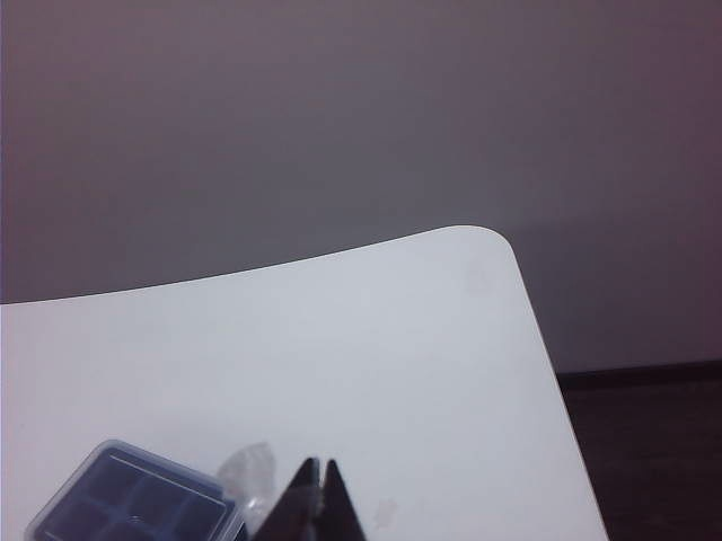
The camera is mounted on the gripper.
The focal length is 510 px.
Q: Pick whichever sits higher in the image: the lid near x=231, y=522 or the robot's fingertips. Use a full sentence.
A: In the image, the robot's fingertips appear higher than the lid near x=231, y=522.
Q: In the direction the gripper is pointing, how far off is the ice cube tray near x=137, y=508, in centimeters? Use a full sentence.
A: The axial distance from the jaws to the ice cube tray near x=137, y=508 is 10.6 cm.
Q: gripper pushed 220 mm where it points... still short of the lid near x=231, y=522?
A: Nope.
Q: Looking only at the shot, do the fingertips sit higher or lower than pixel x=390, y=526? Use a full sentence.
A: In the shot, the fingertips appear higher than pixel x=390, y=526.
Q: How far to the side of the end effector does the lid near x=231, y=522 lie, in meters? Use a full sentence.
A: Compared with the fingertips, the lid near x=231, y=522 sits off to the side by 0.062 m left.
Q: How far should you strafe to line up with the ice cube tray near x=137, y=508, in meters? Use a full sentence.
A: To line the gripper up with the ice cube tray near x=137, y=508, it needs to move 0.119 m left.
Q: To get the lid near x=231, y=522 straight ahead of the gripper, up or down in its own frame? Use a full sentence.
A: For pointing at the lid near x=231, y=522, the required vertical shift in the gripper frame is down.
